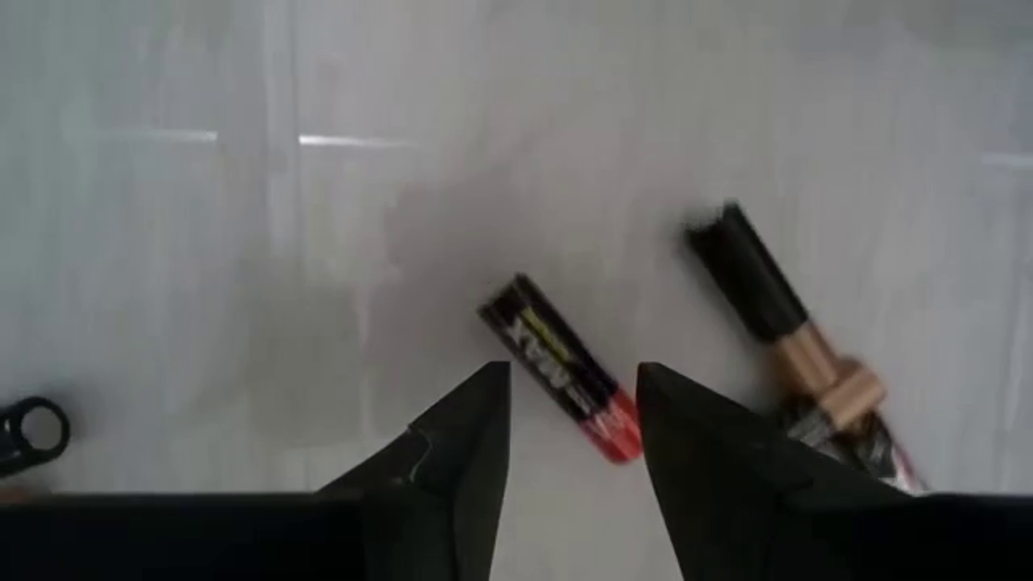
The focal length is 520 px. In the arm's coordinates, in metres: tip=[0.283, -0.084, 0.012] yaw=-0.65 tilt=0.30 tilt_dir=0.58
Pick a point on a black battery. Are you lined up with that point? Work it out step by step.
Black battery: pixel (565, 370)
Spot straight below the gripper: (566, 377)
Gap right in the picture ≈ 0.000 m
Gap up in the picture ≈ 0.001 m
Picture right, in the arm's axes = (cos(yaw), sin(yaw)) = (cos(-0.65), sin(-0.65)) = (0.796, -0.605)
Picture up, in the arm's axes = (-sin(yaw), cos(yaw)) = (0.605, 0.796)
Move = gap right × picture right + gap up × picture up = 0.000 × (0.796, -0.605) + 0.001 × (0.605, 0.796) = (0.001, 0.001) m
Target = tip + move = (0.283, -0.084) + (0.001, 0.001) = (0.284, -0.083) m
Distance to move = √(0.001² + 0.001²) = 0.001 m
Lined up (within 0.02 m)? 0.001 < 0.02, so yes
